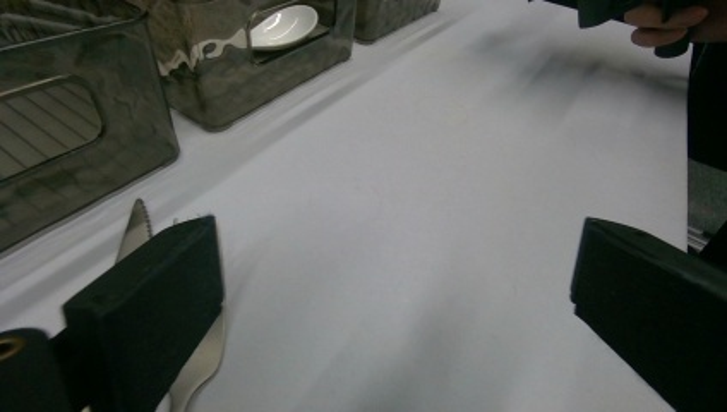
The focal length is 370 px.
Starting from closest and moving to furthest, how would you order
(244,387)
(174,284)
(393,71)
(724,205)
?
(174,284), (244,387), (393,71), (724,205)

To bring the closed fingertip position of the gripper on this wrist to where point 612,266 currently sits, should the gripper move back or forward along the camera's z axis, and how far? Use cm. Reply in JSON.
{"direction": "back", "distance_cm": 4.1}

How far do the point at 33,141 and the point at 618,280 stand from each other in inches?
8.04

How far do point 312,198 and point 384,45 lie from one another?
0.204 meters

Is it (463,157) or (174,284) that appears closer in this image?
(174,284)

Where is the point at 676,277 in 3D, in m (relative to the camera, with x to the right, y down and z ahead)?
(0.052, 0.012, 0.062)

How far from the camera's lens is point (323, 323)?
6.13 inches

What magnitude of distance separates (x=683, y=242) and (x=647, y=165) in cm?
7.1

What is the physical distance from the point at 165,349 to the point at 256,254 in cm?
10.5

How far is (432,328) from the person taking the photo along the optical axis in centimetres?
16.0

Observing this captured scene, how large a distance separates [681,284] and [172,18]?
0.715 feet

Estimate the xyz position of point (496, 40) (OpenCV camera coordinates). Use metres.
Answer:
(0.135, -0.169, 0.378)

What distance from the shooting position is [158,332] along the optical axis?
6.8cm

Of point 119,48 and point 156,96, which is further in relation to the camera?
point 156,96

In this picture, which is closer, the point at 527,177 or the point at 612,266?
the point at 612,266

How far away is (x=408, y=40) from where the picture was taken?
35.3cm

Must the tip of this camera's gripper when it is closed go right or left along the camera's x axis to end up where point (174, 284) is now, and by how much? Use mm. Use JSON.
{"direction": "left", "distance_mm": 46}

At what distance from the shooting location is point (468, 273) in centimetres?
18.2

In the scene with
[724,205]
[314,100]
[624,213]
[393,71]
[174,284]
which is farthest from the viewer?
[724,205]

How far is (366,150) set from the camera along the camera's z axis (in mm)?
235

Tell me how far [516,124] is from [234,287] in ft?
0.748

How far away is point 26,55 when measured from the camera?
0.131 metres

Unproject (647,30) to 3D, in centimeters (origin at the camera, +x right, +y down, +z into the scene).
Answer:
(23.2, -14.4, 30.2)

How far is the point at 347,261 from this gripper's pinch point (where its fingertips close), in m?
0.069

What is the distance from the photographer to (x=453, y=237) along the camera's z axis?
196 mm

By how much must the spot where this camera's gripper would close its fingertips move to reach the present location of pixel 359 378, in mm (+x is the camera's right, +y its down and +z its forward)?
(-11, 59, 29)

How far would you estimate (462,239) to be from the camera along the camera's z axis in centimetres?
19.6
